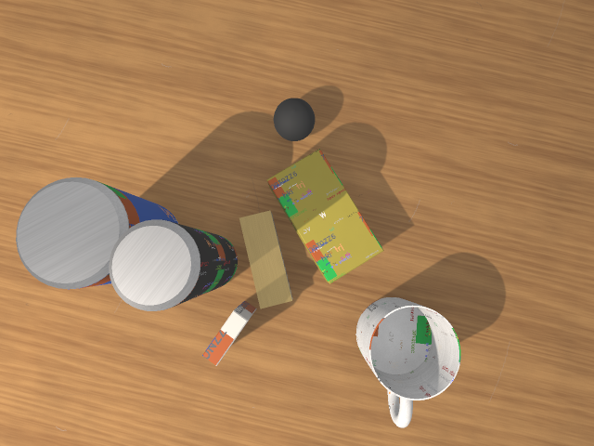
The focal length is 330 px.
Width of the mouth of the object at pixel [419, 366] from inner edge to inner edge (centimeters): 6.9
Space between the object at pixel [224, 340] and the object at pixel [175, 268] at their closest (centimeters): 2.3
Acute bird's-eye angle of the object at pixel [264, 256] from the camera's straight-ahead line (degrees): 18
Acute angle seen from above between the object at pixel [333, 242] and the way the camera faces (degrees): 35
